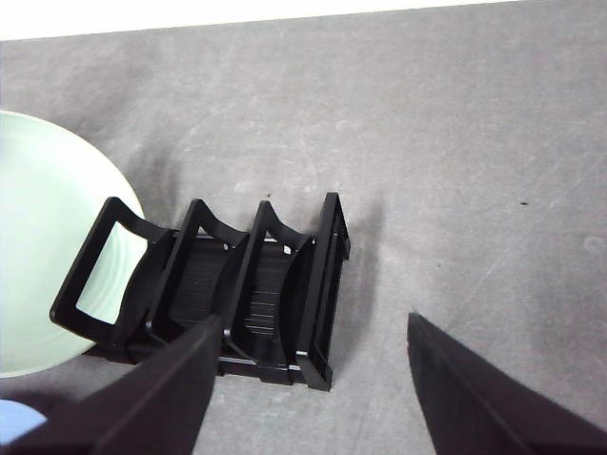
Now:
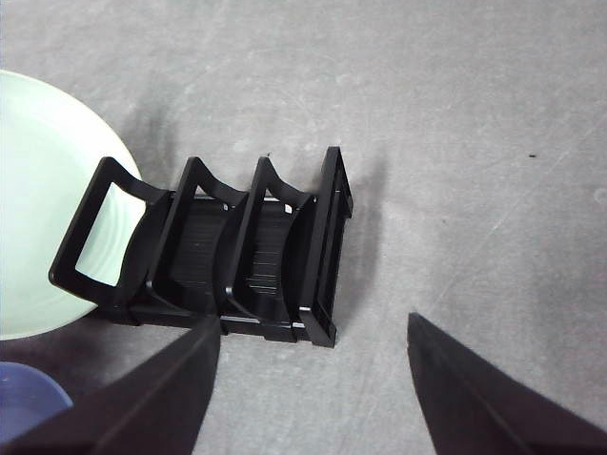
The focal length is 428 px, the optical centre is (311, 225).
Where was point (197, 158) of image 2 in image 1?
[200, 198]
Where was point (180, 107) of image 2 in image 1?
[185, 147]
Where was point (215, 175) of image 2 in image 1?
[216, 214]
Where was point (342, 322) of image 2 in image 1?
[338, 365]
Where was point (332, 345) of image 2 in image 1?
[327, 389]
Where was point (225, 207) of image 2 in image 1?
[225, 247]
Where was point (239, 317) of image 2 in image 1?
[236, 358]
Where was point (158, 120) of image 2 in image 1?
[163, 160]
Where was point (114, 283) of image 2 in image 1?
[113, 321]
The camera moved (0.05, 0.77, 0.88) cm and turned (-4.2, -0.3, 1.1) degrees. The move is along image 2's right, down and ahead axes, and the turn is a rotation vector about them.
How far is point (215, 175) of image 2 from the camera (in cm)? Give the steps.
Match in image 1: (216, 214)
Lens distortion: small
Corrected for the turn = (216, 214) rotated by (4.2, 0.3, -1.1) degrees = (217, 184)
Shift in y = 184 - 175 = 9 px, too small to triangulate
Estimated depth: about 40.5 cm
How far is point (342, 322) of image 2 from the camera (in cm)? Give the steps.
Match in image 1: (338, 365)
Lens distortion: small
Corrected for the turn = (338, 365) rotated by (4.2, 0.3, -1.1) degrees = (342, 331)
Shift in y = 331 - 322 = 9 px, too small to triangulate
Estimated depth: about 31.4 cm
